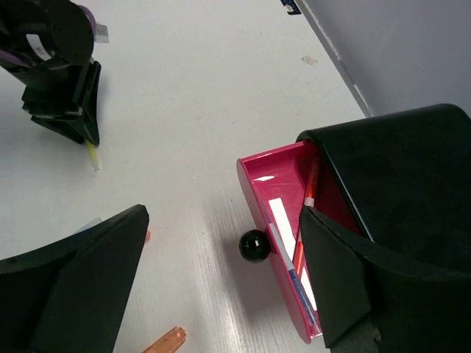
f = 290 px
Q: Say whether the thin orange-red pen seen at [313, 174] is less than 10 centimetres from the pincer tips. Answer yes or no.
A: no
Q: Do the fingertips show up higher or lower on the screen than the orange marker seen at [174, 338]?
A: The fingertips are higher in the camera image.
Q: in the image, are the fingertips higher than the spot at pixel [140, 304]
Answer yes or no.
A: Yes.
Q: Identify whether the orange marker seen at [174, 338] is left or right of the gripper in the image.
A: The answer is left.
